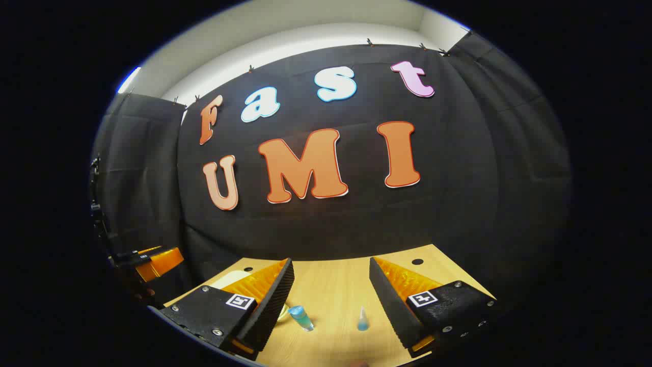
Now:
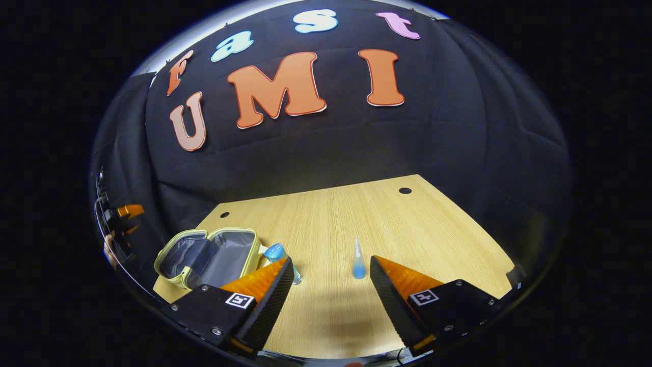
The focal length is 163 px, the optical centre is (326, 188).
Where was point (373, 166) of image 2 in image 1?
[390, 240]
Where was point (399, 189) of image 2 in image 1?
[412, 261]
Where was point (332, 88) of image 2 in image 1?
[353, 170]
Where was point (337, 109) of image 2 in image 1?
[357, 191]
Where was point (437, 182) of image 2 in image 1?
[451, 247]
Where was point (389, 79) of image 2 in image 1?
[406, 156]
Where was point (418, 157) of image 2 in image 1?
[432, 228]
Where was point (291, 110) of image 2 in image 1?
[317, 193]
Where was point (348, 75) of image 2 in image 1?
[368, 156]
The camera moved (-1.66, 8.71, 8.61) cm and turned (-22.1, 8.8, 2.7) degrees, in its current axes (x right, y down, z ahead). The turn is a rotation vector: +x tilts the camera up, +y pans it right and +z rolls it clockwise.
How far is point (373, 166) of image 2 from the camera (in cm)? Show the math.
In image 1: (390, 240)
Lens distortion: too large to triangulate
Depth by eye ≈ 67.5 cm
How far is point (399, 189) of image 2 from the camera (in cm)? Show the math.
In image 1: (412, 261)
Lens distortion: too large to triangulate
Depth by eye ≈ 60.4 cm
